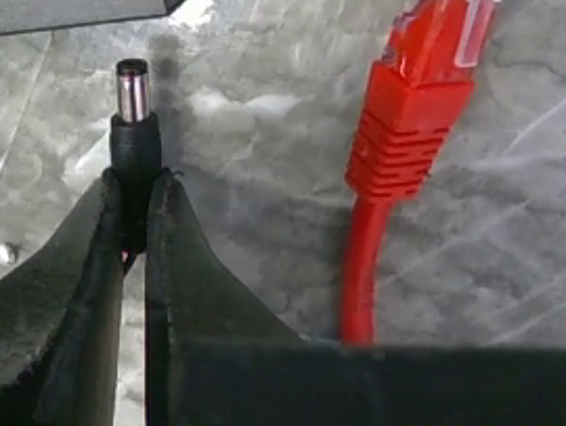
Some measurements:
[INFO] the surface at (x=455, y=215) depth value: 14.3cm
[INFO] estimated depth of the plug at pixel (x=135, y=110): 13.5cm
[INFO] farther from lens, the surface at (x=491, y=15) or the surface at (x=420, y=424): the surface at (x=491, y=15)
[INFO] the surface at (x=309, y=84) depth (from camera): 13.7cm
